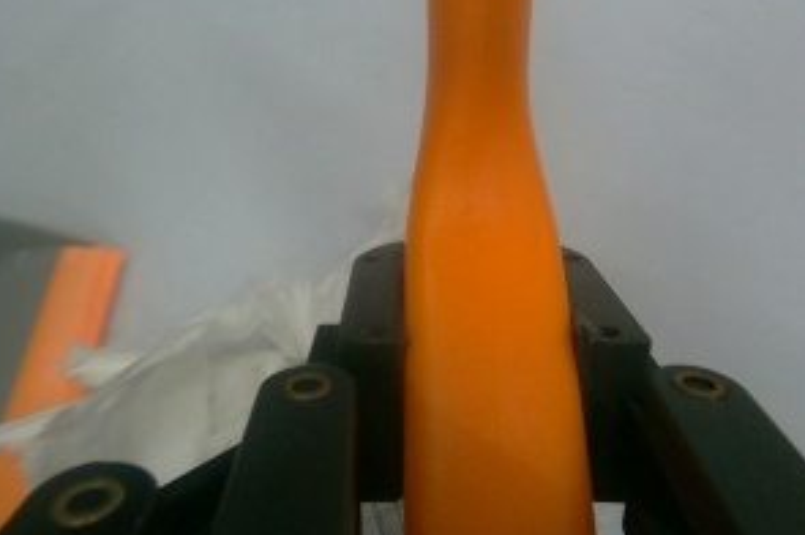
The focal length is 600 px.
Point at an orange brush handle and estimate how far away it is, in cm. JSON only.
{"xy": [500, 530], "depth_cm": 6.7}
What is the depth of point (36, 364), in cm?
16.8
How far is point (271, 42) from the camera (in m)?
0.213
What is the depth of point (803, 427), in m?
0.131
